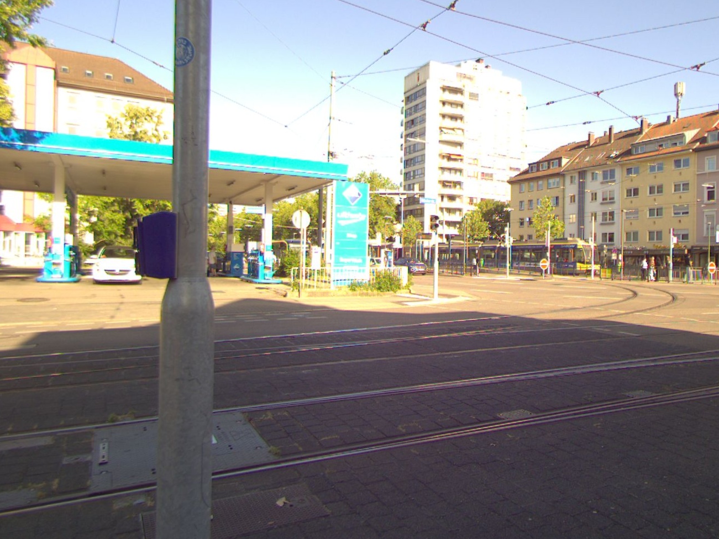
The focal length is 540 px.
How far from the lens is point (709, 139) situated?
56.7 m

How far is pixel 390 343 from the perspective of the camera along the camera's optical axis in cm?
820

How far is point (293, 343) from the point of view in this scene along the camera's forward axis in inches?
331

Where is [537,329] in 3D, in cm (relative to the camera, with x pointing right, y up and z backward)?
(320, -105, -949)

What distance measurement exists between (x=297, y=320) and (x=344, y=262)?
868cm

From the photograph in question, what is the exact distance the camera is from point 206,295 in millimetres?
17391

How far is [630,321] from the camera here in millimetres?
11012

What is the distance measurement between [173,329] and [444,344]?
4.99 metres

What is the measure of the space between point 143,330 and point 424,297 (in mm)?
9918

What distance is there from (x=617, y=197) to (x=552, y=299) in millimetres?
59934

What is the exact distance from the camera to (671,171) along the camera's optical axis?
61484mm

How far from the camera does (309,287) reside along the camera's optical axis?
726 inches

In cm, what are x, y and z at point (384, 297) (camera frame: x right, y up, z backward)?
(85, -87, -1761)

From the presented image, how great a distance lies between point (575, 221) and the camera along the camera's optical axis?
75.7 metres

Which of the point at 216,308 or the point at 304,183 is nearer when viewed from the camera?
the point at 216,308

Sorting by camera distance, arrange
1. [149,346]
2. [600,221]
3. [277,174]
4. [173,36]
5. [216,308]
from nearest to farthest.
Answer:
[173,36] < [149,346] < [216,308] < [277,174] < [600,221]

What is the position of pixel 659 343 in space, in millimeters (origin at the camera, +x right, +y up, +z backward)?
(4705, -1120, -8102)

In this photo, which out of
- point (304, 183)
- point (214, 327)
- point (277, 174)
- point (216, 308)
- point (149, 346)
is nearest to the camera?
point (149, 346)

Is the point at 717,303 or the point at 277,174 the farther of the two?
the point at 277,174

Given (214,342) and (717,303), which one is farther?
(717,303)

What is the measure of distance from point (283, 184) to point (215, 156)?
270 inches

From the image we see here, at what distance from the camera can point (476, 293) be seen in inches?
804

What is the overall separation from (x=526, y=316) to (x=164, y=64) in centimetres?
1115
